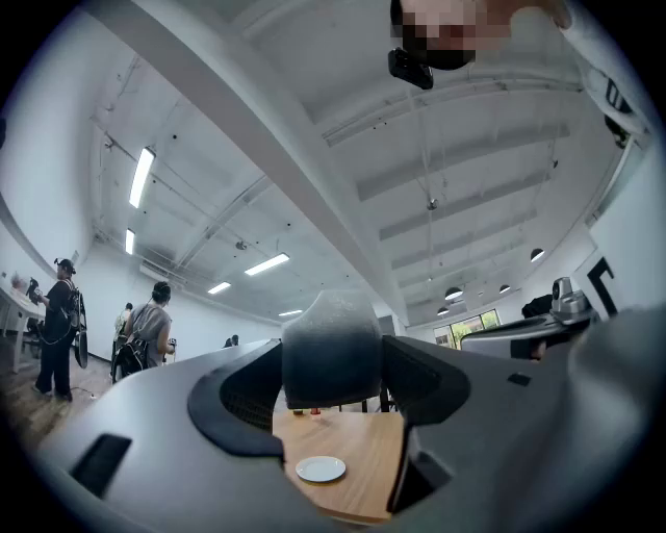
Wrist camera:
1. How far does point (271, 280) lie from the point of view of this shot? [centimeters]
It's roughly 514.1 cm from the lens.
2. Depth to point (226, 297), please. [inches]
About 195.7 in.
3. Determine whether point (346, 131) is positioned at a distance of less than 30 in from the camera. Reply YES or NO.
NO
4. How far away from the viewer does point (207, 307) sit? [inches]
The depth is 169.9 in.
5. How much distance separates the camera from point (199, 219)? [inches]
99.8 in, roughly.
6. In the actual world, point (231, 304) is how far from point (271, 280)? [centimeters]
That's roughly 181.1 cm.
